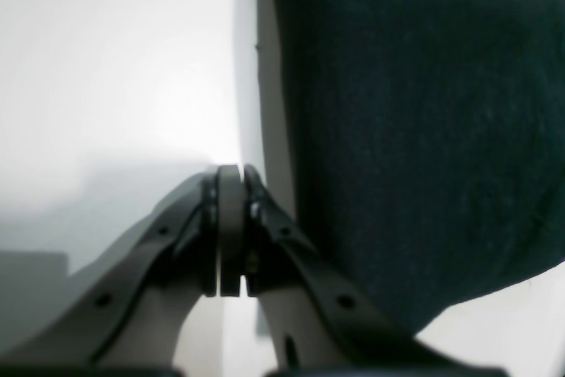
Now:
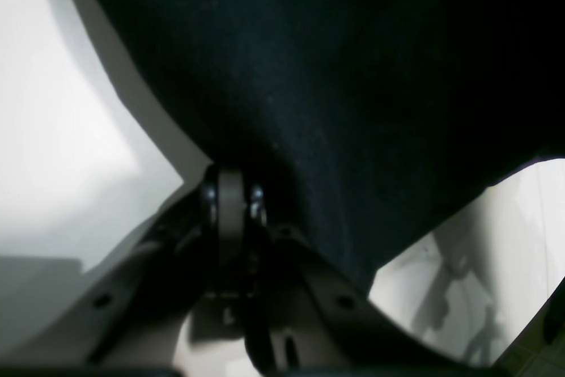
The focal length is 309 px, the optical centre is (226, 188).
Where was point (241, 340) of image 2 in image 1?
hidden
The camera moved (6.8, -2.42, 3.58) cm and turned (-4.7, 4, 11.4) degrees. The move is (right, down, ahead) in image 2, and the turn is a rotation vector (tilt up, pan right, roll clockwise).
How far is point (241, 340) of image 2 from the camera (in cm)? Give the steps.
Same point in image 1: hidden, so can't triangulate
Depth by eye ≈ 12.4 cm
